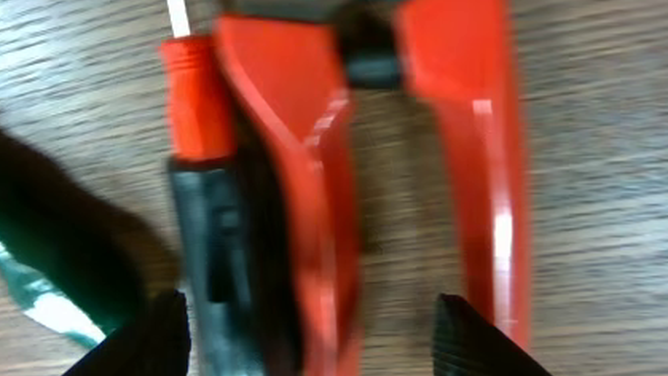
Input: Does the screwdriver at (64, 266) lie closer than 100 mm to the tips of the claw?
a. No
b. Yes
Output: b
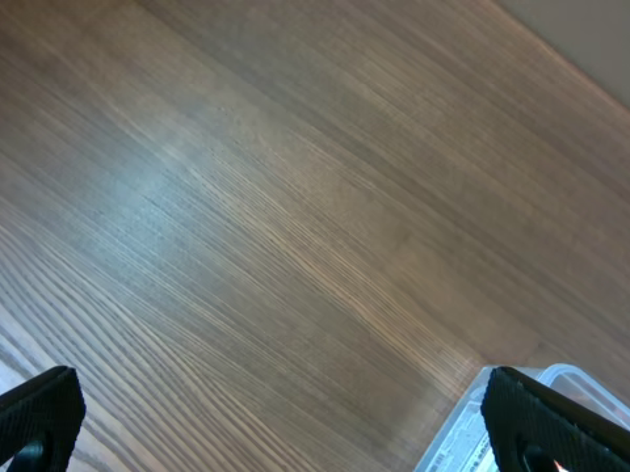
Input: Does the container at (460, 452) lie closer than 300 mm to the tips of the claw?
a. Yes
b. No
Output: b
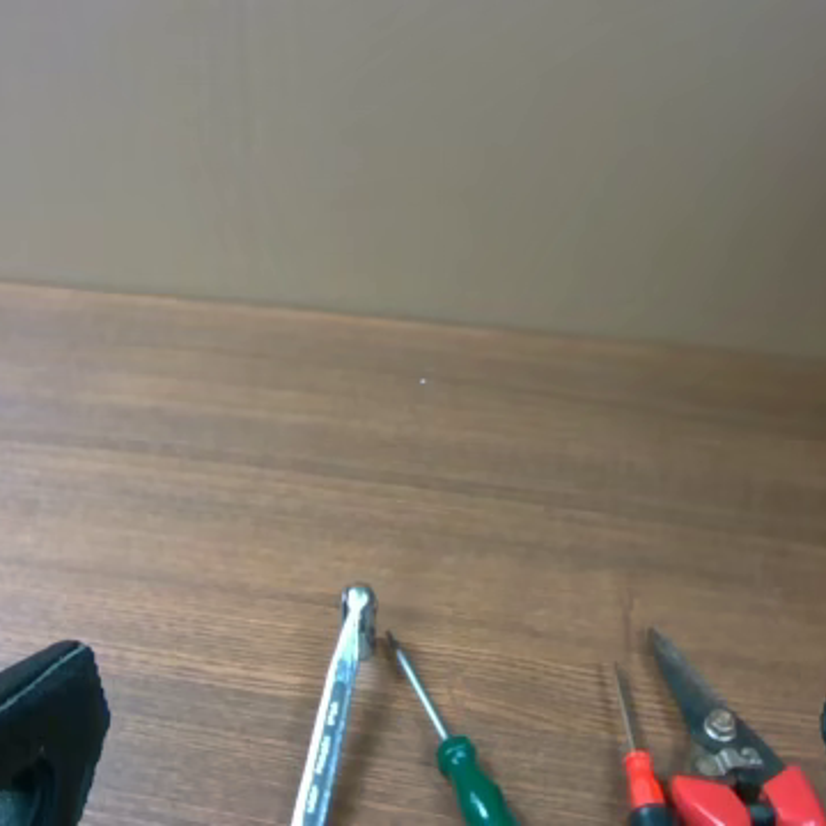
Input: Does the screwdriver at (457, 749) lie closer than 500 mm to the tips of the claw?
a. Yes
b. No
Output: a
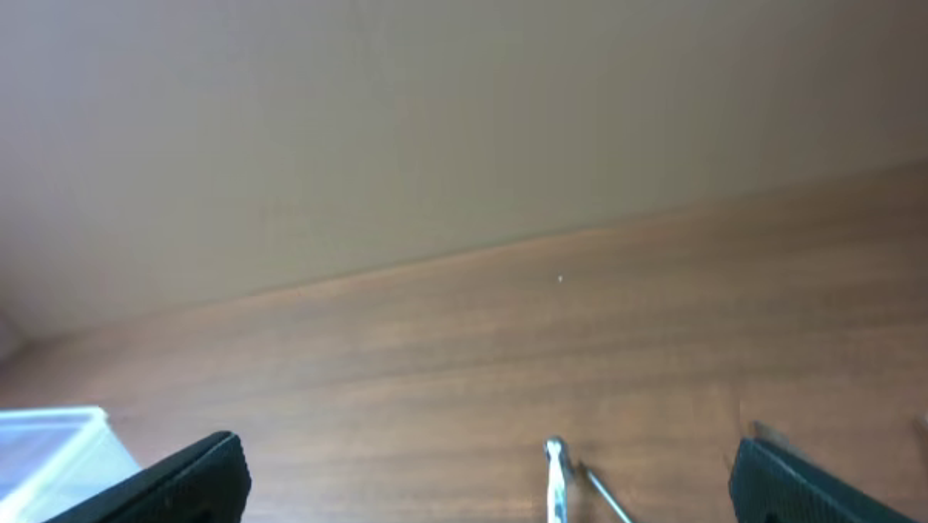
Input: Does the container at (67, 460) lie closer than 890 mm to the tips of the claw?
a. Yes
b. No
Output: a
